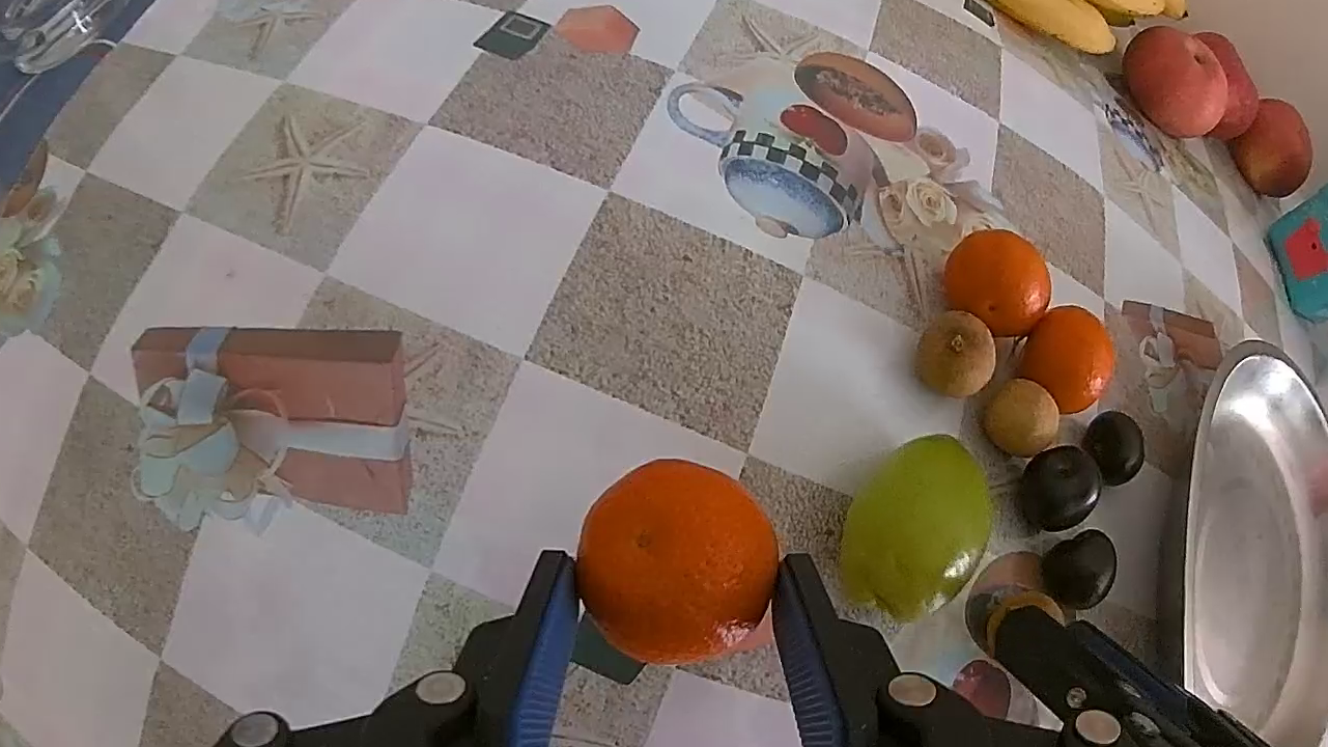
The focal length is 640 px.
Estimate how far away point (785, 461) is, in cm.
17.4
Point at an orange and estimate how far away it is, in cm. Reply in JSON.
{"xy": [679, 558], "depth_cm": 10.7}
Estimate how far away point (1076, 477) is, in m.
0.168
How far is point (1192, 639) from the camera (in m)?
0.151
